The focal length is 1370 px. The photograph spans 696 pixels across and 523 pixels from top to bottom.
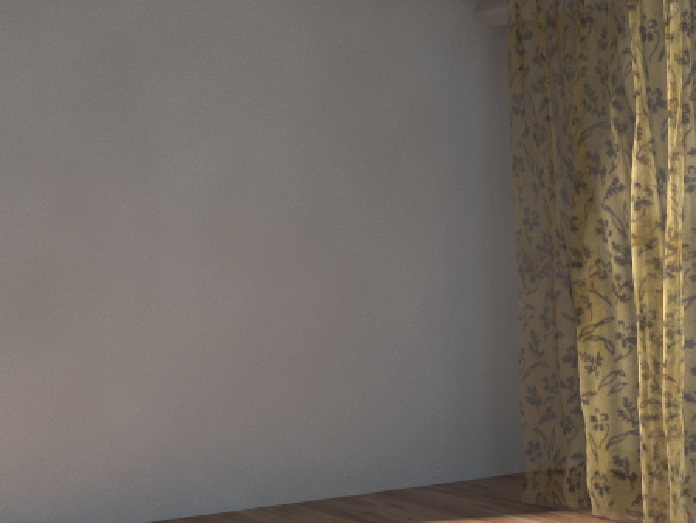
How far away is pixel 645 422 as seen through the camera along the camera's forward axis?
77.7ft

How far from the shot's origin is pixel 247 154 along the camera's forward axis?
638 cm

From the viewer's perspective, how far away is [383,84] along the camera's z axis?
266 inches

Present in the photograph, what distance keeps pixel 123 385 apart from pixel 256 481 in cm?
79

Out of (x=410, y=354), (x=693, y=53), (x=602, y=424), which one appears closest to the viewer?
(x=410, y=354)

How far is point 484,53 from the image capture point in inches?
278

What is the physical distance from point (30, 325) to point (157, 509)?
991mm

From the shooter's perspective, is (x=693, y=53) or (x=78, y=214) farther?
(x=693, y=53)

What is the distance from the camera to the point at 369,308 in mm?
6718

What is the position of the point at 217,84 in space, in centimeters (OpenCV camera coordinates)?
(-59, -81, 631)

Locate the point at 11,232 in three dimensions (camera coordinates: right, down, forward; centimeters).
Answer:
(-138, -13, 585)

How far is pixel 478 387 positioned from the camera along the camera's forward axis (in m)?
7.05

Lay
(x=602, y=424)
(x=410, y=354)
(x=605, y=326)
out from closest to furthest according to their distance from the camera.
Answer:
(x=410, y=354)
(x=605, y=326)
(x=602, y=424)

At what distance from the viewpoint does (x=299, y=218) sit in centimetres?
652

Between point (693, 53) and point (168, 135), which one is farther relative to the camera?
point (693, 53)

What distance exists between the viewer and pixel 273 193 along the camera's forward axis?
21.2 feet

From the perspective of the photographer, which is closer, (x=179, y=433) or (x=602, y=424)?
(x=179, y=433)

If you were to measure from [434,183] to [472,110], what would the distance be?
45cm

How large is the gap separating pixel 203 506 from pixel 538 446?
36.6 feet

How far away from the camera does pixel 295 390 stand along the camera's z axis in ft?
21.4

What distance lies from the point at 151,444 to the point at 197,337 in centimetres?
50

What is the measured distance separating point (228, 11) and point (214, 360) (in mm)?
1587

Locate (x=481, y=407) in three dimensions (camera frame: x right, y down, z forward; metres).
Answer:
(0.68, 0.74, 7.06)
